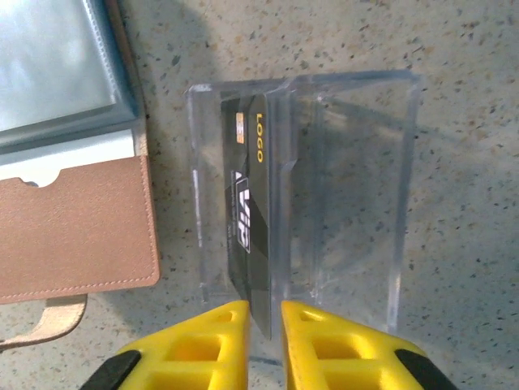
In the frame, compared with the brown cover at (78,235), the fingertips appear lower.
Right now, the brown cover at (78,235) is 10.1 cm from the gripper tips.
